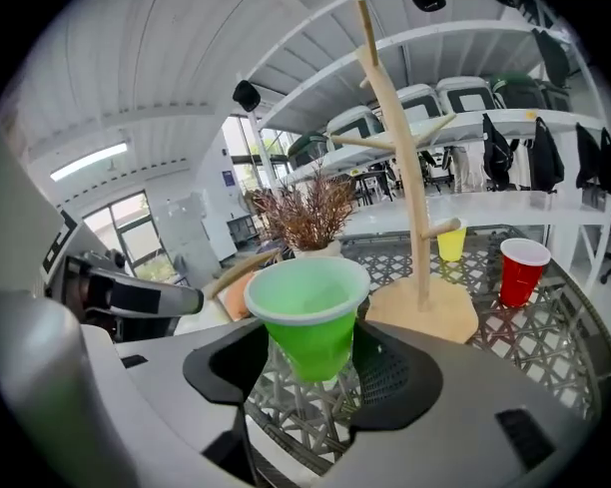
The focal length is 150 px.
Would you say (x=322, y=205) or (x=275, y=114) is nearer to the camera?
(x=322, y=205)

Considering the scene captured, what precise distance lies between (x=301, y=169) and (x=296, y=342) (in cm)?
86.1

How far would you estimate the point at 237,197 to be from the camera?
13.108ft

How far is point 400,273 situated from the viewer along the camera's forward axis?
295 millimetres

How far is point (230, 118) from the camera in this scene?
3823mm

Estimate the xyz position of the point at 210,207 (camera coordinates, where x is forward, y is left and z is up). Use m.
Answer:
(3.296, 2.315, 0.902)

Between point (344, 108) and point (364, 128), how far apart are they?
0.480m

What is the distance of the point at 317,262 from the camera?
0.333ft

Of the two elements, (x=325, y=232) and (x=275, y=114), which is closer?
(x=325, y=232)

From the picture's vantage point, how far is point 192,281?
2.727 m

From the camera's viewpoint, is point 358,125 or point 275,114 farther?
point 275,114

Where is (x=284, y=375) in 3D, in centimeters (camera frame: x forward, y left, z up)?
(16.8, 3.1, -18.2)

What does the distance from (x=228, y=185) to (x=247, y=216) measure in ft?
3.354

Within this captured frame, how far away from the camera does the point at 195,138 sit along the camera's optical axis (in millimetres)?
2260

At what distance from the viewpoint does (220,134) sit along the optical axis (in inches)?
139.90

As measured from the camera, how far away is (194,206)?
2945 millimetres

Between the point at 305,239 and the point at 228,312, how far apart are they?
1.419 feet

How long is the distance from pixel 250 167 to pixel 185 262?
3.457m

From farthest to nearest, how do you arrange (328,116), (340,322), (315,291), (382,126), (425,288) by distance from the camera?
1. (328,116)
2. (382,126)
3. (425,288)
4. (315,291)
5. (340,322)

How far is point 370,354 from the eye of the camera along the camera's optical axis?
0.208 feet

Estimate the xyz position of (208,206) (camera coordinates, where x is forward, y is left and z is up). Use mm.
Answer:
(3244, 2338, 917)

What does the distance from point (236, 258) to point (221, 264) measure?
0.438 meters

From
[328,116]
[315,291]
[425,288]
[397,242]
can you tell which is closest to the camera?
[315,291]
